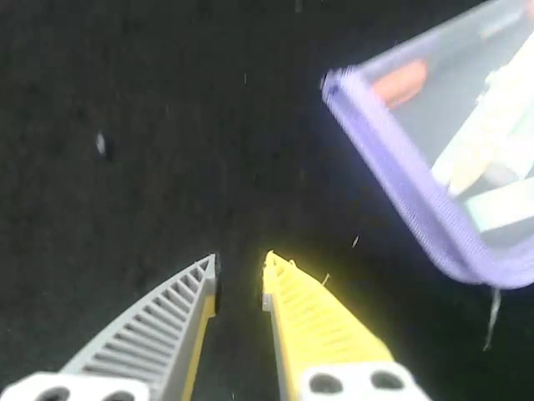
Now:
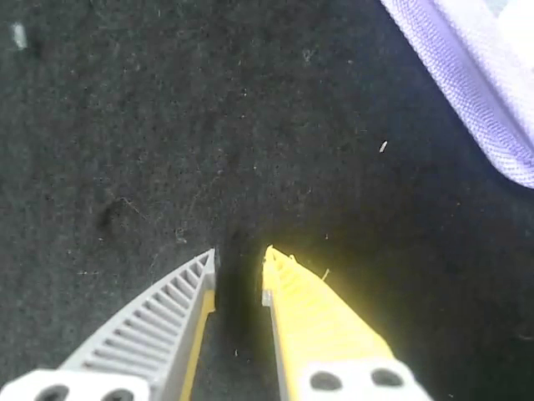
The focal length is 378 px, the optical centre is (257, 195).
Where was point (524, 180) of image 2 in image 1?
[457, 277]
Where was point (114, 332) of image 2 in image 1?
on the gripper
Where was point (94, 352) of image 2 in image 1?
on the gripper
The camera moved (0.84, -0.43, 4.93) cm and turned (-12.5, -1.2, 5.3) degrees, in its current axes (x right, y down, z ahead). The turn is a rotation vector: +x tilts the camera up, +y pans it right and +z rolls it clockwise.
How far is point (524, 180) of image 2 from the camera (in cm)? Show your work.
Match in image 1: (457, 277)
Lens distortion: small
Without the rotation = (457, 277) rotated by (12.5, 1.2, -5.3) degrees = (466, 175)
Disparity in x = 466 - 524 = -58 px
Pixels from centre = 466 - 257 = 209 px
Depth = (focal length * move right - pixels from centre * move ahead) / disparity = (378 * 0.84 - 209 * 4.93) / (-58) = (317.52 - 1030.37) / (-58) = -712.85 / (-58) = 12.3 cm
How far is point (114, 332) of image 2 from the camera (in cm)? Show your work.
Match in image 1: it moves with the camera, so can't triangulate
Depth: about 8.8 cm
